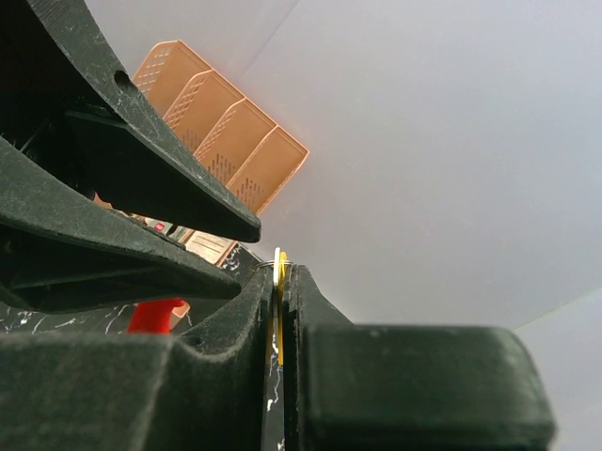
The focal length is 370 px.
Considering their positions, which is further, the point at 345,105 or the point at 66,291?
the point at 345,105

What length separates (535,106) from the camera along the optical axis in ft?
2.030

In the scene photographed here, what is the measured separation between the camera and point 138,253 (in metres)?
0.122

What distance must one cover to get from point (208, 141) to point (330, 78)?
25.9cm

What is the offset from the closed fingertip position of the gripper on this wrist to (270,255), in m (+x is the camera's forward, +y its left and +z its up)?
(0.744, 0.067, -0.046)

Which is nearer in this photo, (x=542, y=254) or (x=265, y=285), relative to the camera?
(x=265, y=285)

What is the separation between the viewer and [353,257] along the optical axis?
0.839 metres

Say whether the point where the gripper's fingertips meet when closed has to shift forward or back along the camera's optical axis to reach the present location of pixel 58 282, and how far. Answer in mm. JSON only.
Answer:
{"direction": "back", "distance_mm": 19}

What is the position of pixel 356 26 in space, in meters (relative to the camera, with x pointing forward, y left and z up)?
(0.639, -0.096, 0.352)

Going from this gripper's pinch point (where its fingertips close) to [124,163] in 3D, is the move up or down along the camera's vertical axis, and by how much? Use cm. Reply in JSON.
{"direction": "up", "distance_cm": 4.2}

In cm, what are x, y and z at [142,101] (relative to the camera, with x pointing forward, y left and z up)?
(13.6, 5.9, 4.7)

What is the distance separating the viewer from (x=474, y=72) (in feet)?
2.047

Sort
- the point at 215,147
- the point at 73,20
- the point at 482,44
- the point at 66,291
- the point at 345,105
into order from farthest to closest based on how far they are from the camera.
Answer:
the point at 215,147 > the point at 345,105 > the point at 482,44 > the point at 66,291 > the point at 73,20

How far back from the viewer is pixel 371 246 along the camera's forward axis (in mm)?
817

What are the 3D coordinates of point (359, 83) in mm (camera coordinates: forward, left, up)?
(679, -107, 269)

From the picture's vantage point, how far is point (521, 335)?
2.521ft

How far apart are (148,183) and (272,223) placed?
70.1cm

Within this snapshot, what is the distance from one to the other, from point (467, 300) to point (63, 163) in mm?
827

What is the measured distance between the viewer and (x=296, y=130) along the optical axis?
74.7 cm

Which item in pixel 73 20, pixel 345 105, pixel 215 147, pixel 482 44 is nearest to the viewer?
pixel 73 20

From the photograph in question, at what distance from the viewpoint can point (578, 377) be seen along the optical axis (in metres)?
0.597

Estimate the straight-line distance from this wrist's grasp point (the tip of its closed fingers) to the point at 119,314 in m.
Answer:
0.519

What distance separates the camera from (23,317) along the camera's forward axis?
488 millimetres

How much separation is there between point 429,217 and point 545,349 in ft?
1.074

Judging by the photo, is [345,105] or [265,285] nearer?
[265,285]

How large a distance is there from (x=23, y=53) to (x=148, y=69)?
2.032ft

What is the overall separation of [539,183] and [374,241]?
12.84 inches
